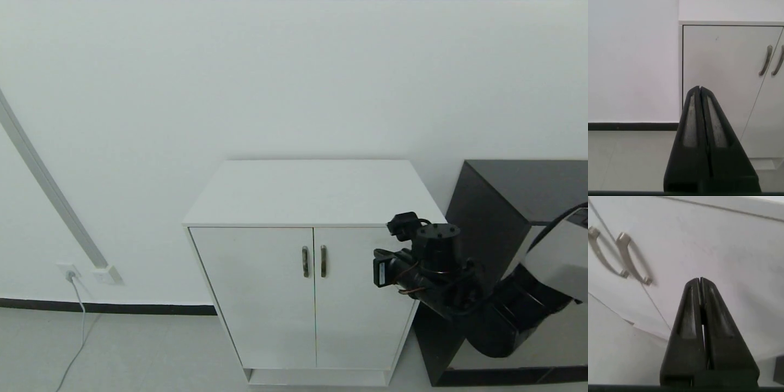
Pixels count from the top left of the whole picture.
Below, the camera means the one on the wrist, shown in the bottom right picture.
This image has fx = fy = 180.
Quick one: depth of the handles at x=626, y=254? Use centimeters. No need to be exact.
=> 23
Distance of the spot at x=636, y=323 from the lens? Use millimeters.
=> 901
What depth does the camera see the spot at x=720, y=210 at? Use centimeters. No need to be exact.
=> 14
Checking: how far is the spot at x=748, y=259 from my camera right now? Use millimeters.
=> 177
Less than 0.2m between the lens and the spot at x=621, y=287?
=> no
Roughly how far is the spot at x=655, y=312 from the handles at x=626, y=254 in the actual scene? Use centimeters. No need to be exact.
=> 30
